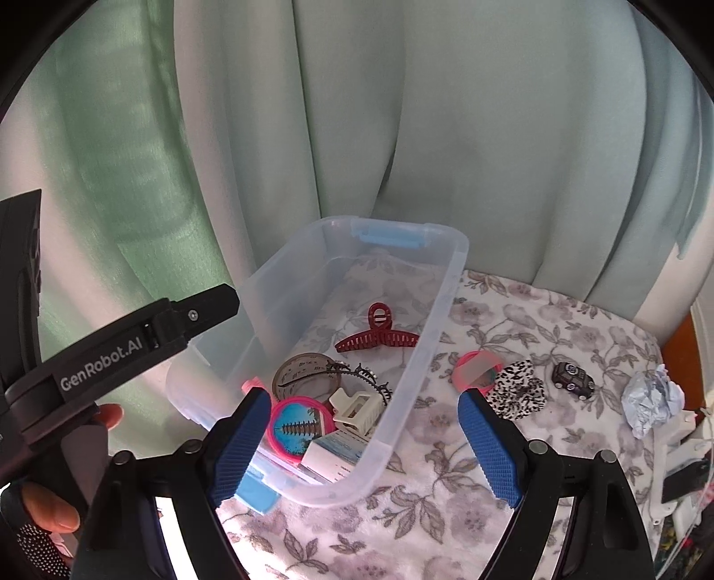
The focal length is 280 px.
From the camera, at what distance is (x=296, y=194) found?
14.13 inches

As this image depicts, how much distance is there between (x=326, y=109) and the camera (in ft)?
0.973

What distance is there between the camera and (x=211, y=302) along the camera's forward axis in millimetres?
118

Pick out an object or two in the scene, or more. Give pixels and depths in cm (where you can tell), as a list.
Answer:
- pink round mirror (298, 428)
- pink round lid (478, 370): 30.7 cm
- clear plastic container (451, 272)
- white medicine box (339, 453): 19.4 cm
- cream clip (357, 408): 28.3 cm
- black headband (362, 373): 30.0 cm

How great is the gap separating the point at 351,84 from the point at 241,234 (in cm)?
24.9

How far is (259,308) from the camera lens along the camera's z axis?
0.297 metres

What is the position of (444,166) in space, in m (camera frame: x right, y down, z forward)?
(0.114, -0.202, 0.323)

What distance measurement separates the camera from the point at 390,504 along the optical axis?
23.5cm

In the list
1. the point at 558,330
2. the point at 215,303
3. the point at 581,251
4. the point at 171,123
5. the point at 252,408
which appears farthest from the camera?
the point at 558,330

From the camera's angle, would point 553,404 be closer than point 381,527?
No

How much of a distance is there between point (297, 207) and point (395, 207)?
161 mm

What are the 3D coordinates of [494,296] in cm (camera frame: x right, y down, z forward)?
(22.5, -2.9, 42.3)

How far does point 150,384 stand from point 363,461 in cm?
32.1

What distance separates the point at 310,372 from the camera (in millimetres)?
309

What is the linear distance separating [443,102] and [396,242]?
0.194 m

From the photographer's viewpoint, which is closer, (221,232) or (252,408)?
(252,408)

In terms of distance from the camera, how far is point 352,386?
304 mm

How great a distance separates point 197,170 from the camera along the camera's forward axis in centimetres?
23.6
